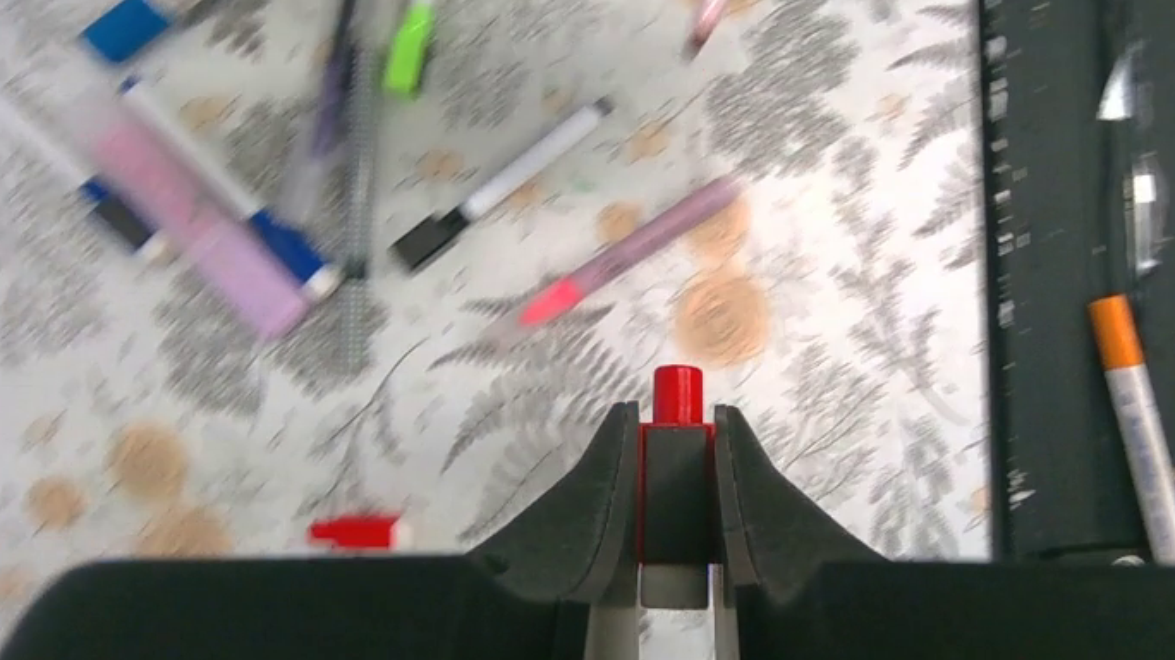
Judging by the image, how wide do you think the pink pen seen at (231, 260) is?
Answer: 21 millimeters
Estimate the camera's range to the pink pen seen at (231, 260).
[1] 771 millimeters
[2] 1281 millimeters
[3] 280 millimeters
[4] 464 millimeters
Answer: 3
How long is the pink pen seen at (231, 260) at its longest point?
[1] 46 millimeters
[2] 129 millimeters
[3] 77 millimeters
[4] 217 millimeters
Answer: 2
